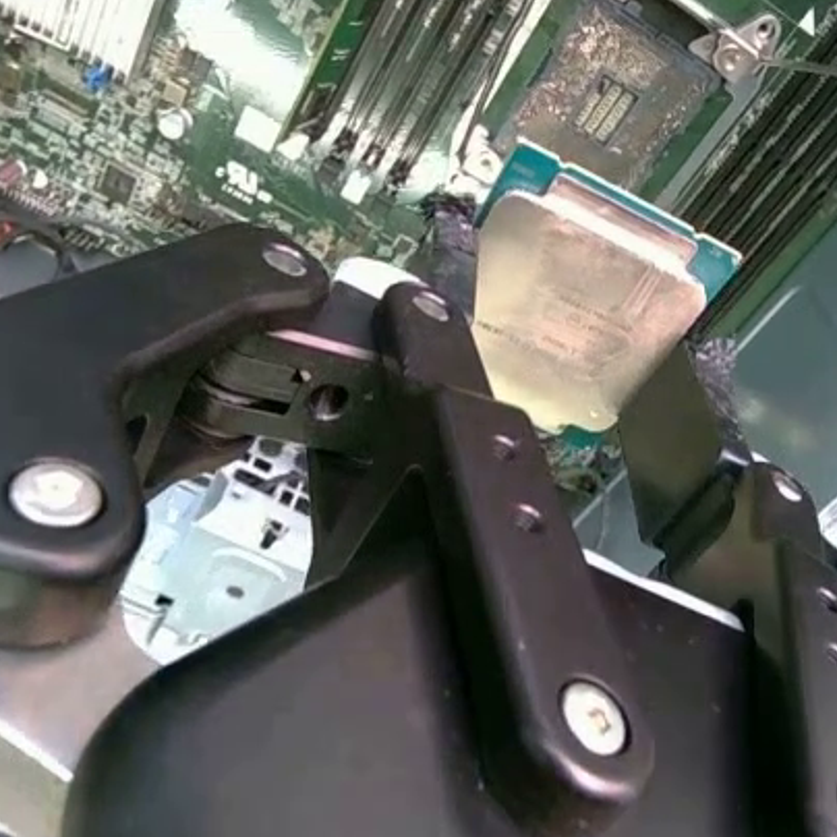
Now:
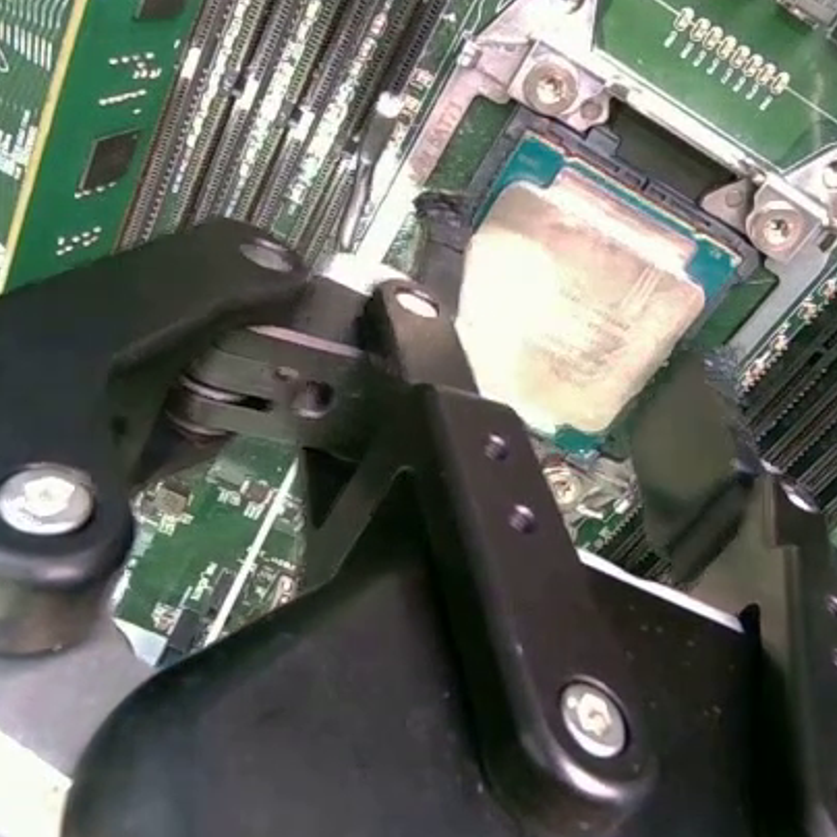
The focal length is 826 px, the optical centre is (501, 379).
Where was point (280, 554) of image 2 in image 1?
hidden
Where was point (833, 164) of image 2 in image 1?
[763, 26]
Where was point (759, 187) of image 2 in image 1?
[721, 36]
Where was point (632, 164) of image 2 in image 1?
[651, 22]
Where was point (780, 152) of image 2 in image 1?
[733, 16]
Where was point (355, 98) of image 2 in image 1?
out of view
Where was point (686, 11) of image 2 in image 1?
out of view
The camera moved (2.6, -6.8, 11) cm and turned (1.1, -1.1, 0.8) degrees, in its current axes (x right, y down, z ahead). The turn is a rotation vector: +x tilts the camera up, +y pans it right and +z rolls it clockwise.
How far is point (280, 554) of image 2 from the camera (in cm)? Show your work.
In image 1: hidden, so can't triangulate
Depth ≈ 20.1 cm
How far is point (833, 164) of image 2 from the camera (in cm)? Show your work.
In image 1: (763, 26)
Lens distortion: small
Without the rotation = (763, 26) rotated by (-1.1, 1.1, -0.8) degrees = (774, 39)
Shift in y = 39 - 164 = -125 px
Pixels from centre = 39 - 379 = -340 px
Depth = (focal length × move down - pixels from centre × move ahead) / shift = (826 × (-6.8) - (-340) × 11) / (-125) = (-5616.8 - (-3740)) / (-125) = -1876.8 / (-125) = 15.0 cm
